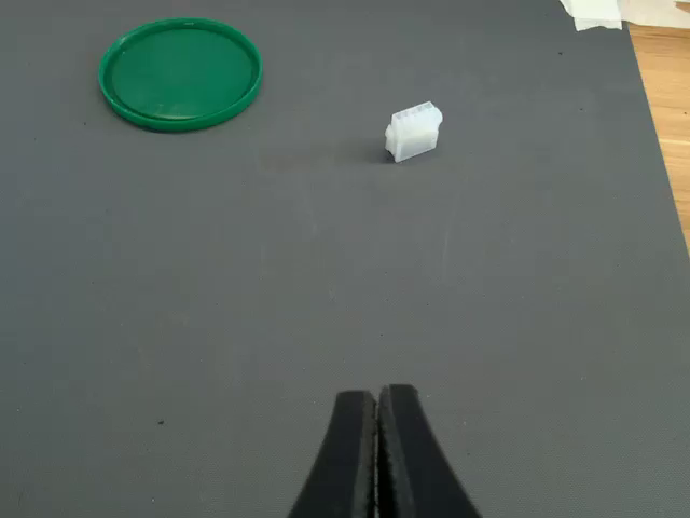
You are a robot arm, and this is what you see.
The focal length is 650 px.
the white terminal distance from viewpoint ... 13 inches
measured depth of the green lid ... 14 inches
